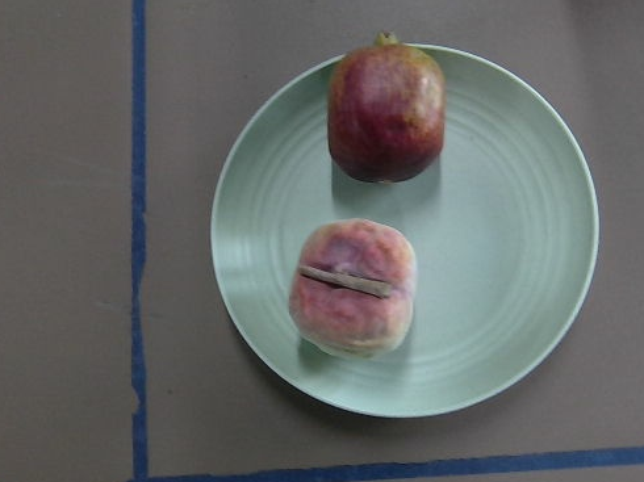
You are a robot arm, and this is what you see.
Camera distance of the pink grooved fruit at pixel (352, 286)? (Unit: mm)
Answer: Roughly 315 mm.
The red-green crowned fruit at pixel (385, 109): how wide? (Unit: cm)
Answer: Probably around 6.6 cm.
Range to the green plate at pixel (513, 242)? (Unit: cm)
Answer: About 37.4 cm from the camera.
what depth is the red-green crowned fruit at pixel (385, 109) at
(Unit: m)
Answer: Estimated at 0.325 m.
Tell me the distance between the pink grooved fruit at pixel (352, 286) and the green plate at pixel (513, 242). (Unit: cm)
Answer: About 11.9 cm apart.
